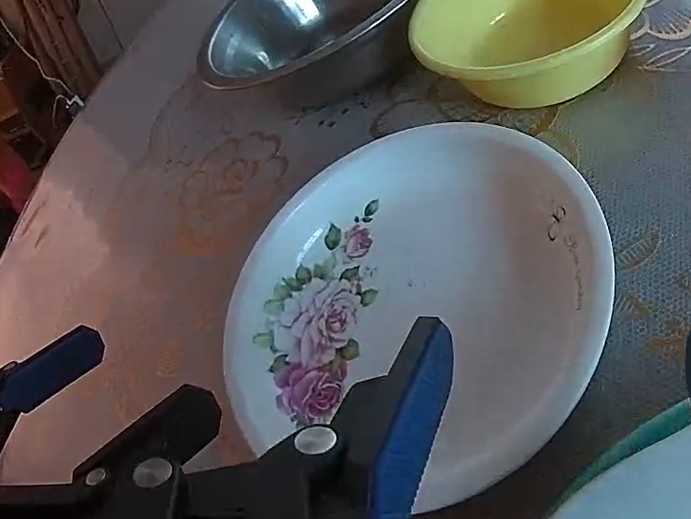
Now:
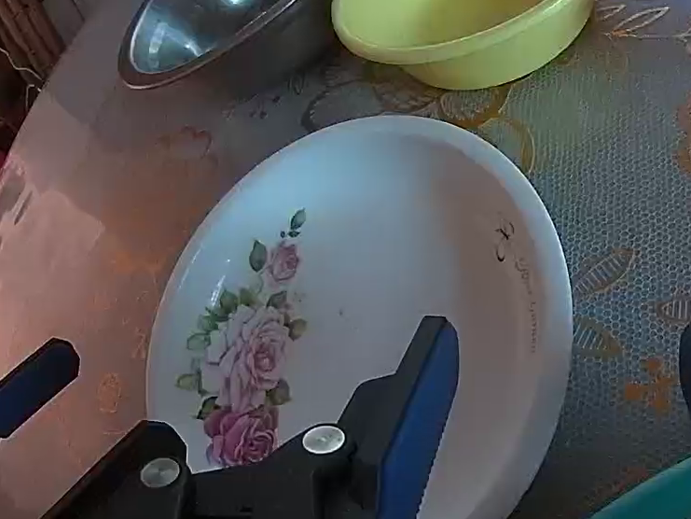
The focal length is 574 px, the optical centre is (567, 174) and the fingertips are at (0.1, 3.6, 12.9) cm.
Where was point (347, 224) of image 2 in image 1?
[417, 211]
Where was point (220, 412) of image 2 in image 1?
[290, 367]
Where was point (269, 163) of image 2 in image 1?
[346, 160]
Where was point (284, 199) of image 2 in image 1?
[359, 190]
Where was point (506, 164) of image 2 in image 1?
[563, 162]
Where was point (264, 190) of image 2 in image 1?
[340, 183]
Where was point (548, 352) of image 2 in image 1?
[592, 308]
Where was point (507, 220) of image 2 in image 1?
[561, 207]
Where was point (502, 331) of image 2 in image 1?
[550, 297]
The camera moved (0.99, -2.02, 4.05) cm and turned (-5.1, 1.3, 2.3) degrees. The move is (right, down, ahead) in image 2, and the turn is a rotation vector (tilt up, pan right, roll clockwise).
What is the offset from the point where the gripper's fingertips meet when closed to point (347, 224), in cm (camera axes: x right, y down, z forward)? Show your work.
In image 1: (417, 211)
Lens distortion: small
With the camera's turn undone = (417, 211) rotated by (5.1, -1.3, -2.3) degrees = (404, 166)
Parallax in y = 166 − 224 = -58 px
Pixels from centre = 166 − 174 = -8 px
Depth = (focal length × move down − pixels from centre × move ahead) ÷ parallax = (574 × (-2.02) − (-8) × 4.05) ÷ (-58) = (-1159.48 − (-32.4)) ÷ (-58) = -1127.08 ÷ (-58) = 19.4 cm
Right of the camera ≈ -7.9 cm
Down from the camera ≈ 1.8 cm
From the fingertips = (right, down, depth) − fingertips = (-7.9, 1.8, 19.4) − (0.1, 3.6, 12.9) = (-8.0, -1.8, 6.5) cm
Would the fingertips close on that exact spot? no
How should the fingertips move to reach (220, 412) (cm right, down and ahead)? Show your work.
In image 1: (290, 367)
Lens distortion: too large to triangulate
Depth ≈ 16.0 cm
Right of the camera ≈ -12.0 cm
Down from the camera ≈ 8.2 cm
From the fingertips = (right, down, depth) − fingertips = (-12.0, 8.2, 16.0) − (0.1, 3.6, 12.9) = (-12.1, 4.6, 3.1) cm
Would the fingertips close on that exact spot? no
